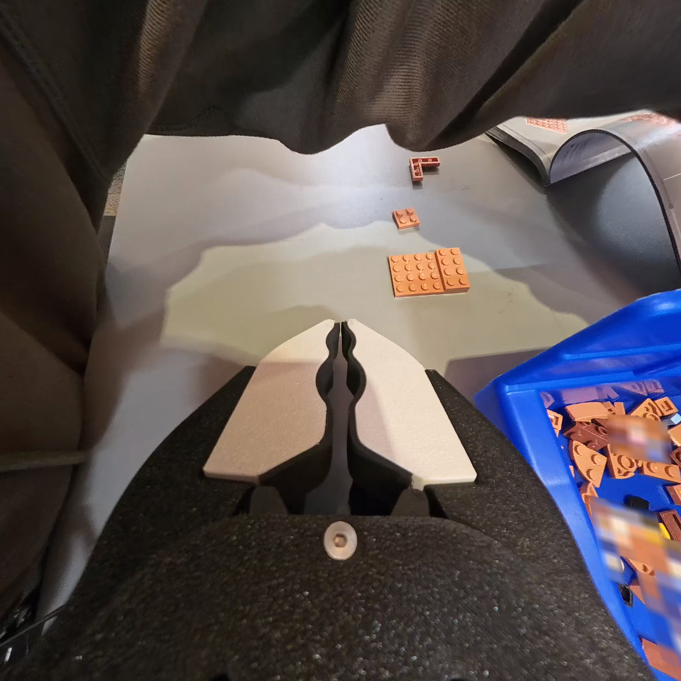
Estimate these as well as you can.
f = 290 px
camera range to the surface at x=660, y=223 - 208 mm
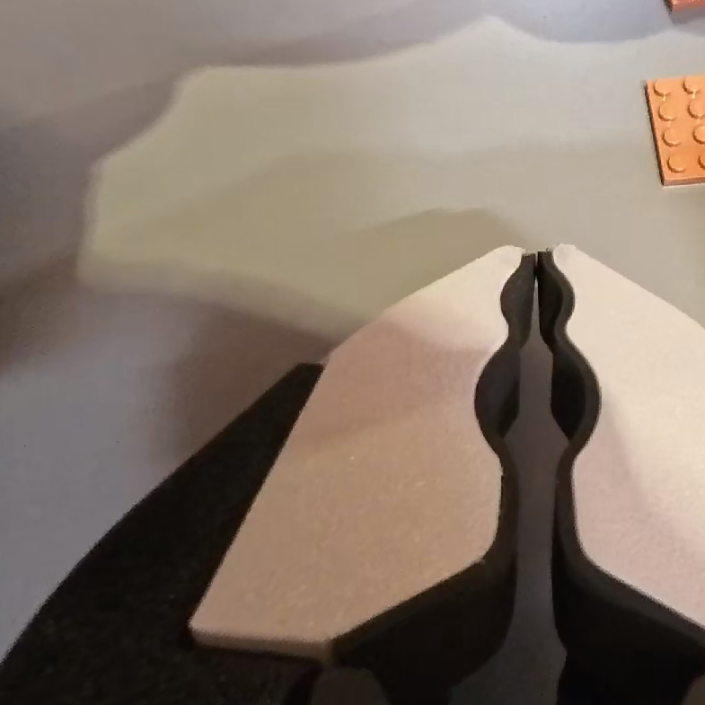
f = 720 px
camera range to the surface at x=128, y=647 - 72 mm
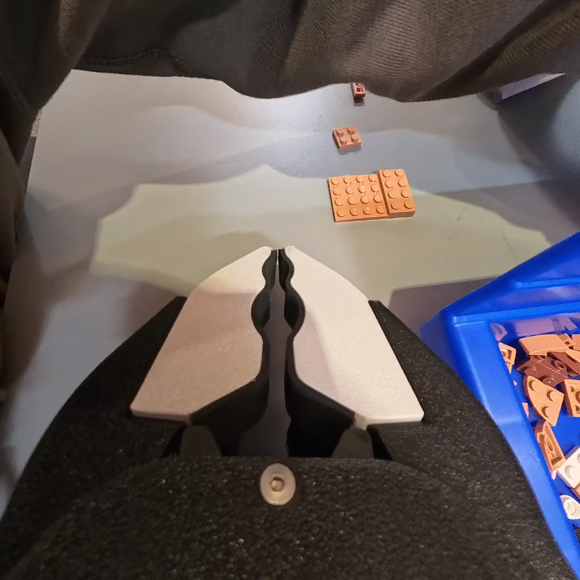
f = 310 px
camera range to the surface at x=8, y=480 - 142 mm
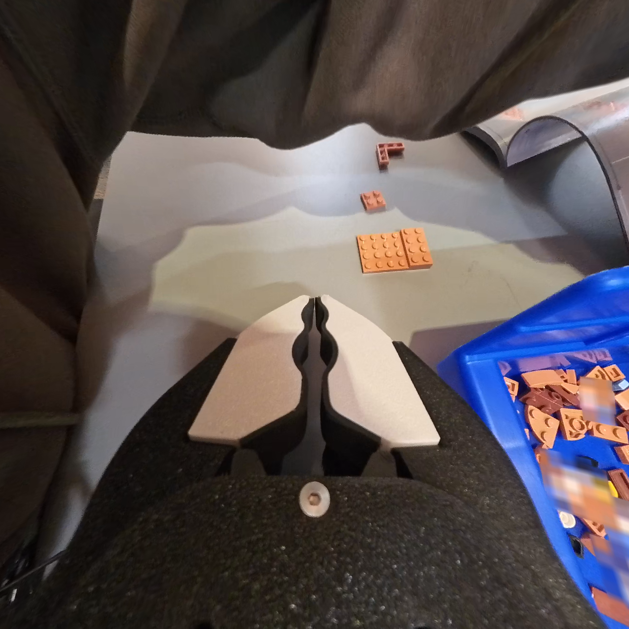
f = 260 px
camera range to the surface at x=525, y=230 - 200 mm
